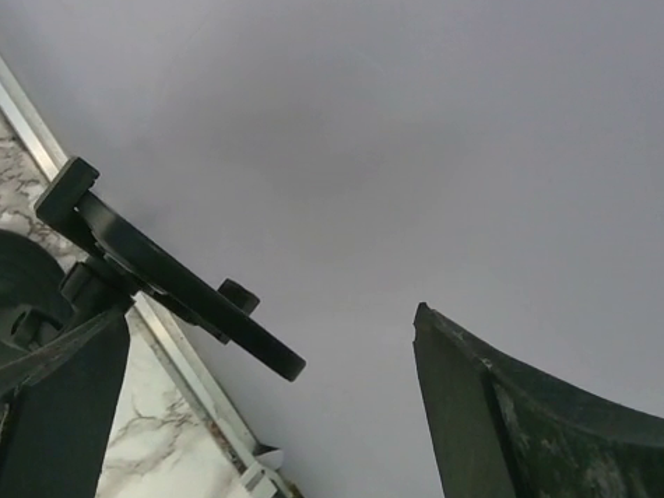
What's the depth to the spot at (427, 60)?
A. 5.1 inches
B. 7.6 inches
B
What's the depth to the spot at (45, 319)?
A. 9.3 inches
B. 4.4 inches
A
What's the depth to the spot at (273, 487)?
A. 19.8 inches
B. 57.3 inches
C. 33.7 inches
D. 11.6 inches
A
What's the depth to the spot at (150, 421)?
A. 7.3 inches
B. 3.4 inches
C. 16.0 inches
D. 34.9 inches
C
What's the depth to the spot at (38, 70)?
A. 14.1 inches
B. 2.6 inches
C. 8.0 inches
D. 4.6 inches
A
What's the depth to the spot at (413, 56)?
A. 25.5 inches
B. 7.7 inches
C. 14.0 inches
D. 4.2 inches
B
